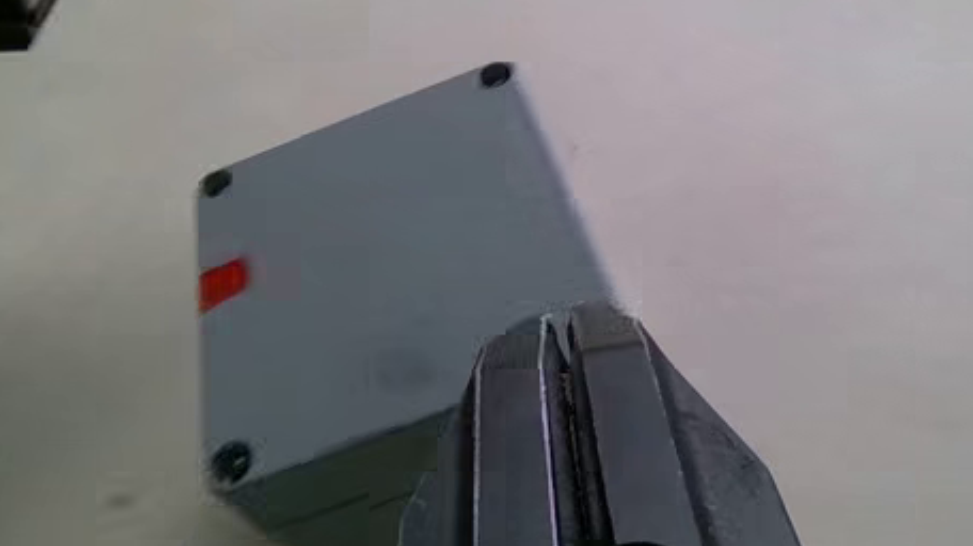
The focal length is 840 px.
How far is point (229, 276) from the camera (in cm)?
14.4
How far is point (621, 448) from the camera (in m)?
0.069
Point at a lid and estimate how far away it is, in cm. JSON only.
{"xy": [389, 269], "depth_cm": 13.5}
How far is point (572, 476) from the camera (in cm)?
7.1
